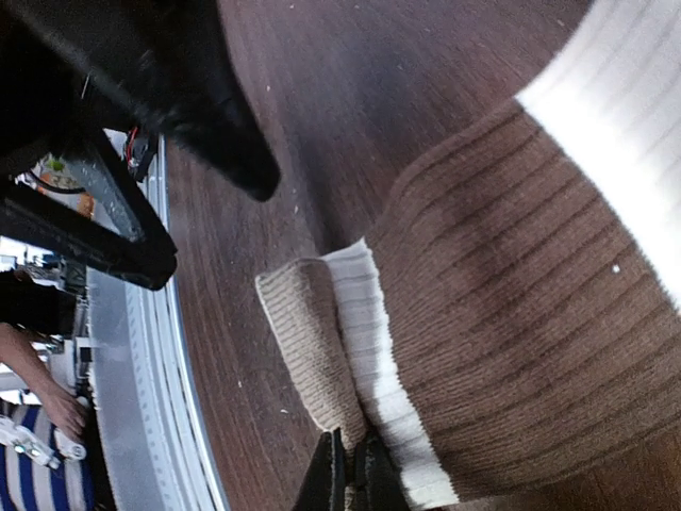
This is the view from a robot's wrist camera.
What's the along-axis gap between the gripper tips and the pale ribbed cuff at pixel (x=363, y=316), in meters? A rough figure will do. 0.02 meters
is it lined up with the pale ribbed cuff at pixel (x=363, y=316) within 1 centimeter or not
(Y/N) N
